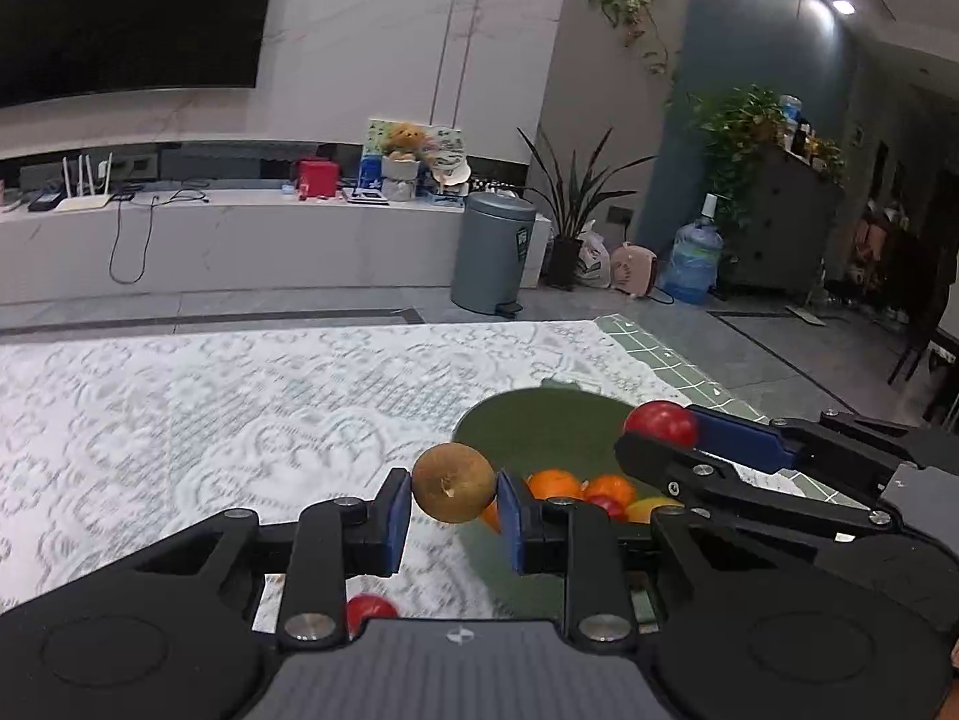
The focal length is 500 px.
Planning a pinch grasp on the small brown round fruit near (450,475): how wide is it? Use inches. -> 1.0 in
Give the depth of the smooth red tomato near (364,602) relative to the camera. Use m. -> 0.254 m
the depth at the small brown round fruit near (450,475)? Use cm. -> 14.5 cm
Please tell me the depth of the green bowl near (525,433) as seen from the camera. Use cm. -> 38.5 cm
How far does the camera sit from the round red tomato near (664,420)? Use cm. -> 18.8 cm
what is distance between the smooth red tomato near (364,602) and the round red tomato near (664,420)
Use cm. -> 18.6 cm
